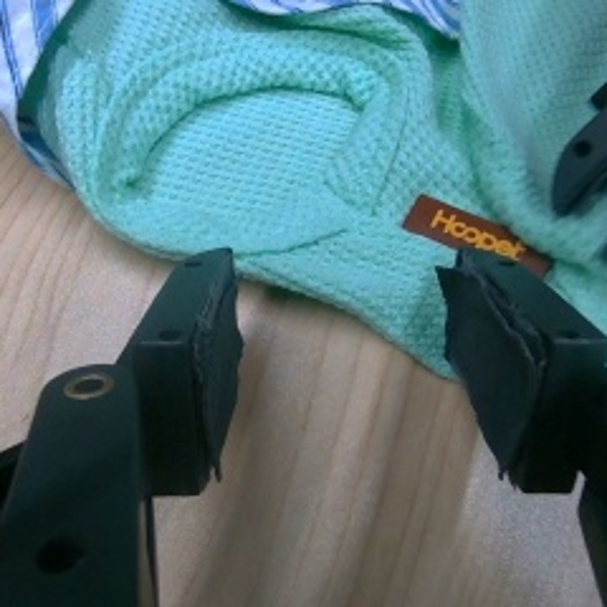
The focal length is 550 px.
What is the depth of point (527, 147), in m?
0.119
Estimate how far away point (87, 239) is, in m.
0.121
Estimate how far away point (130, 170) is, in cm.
11.2
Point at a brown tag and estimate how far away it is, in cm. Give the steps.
Location: (441, 221)
Endpoints: (411, 210), (550, 264)
Size in the image = sqrt((550 - 411)**2 + (264 - 210)**2) = 149 px
Real size ~ 2.8 cm
Depth = focal length * real size / size in the image = 550 * 2.8 / 149 = 10.3 cm
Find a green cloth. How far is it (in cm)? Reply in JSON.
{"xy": [251, 132], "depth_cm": 12.5}
